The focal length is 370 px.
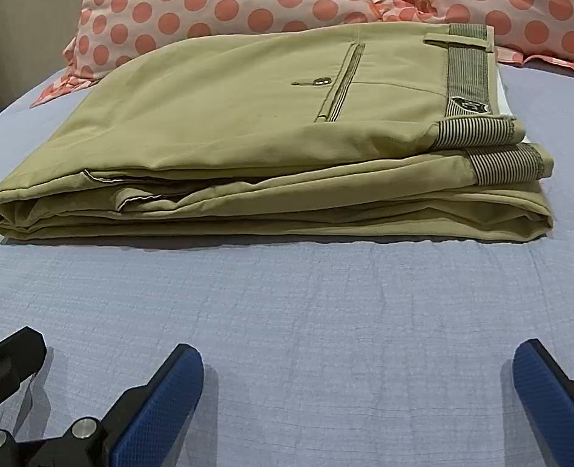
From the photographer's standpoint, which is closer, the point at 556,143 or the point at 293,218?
the point at 293,218

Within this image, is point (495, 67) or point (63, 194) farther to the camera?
point (495, 67)

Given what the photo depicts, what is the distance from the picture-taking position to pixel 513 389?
96 millimetres

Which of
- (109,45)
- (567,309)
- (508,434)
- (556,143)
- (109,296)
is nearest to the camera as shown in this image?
(508,434)

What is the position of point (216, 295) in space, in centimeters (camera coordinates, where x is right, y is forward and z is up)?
(-2.8, 14.6, -2.4)

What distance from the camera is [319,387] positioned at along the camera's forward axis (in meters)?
0.111

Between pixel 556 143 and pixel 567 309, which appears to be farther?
pixel 556 143

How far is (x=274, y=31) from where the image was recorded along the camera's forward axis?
0.380 metres

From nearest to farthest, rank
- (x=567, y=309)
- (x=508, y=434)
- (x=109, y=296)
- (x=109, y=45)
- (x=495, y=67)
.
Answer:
(x=508, y=434) < (x=567, y=309) < (x=109, y=296) < (x=495, y=67) < (x=109, y=45)

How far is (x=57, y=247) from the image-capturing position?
0.612 ft

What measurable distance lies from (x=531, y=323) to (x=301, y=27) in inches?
15.01

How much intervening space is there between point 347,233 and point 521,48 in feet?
1.093

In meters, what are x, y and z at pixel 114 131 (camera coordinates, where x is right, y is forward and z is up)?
(-0.112, 0.214, 0.063)

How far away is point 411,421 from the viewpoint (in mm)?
97

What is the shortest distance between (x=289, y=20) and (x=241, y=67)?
15.8cm

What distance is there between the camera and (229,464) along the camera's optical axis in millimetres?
97

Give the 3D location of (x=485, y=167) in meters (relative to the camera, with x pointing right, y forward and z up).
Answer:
(0.079, 0.133, 0.027)

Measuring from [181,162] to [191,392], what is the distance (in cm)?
9.1

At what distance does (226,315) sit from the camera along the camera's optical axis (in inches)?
5.41

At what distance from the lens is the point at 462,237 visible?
5.75 inches

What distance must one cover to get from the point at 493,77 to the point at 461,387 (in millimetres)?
213

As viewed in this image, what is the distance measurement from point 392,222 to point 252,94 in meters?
0.131

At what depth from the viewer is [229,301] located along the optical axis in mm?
142
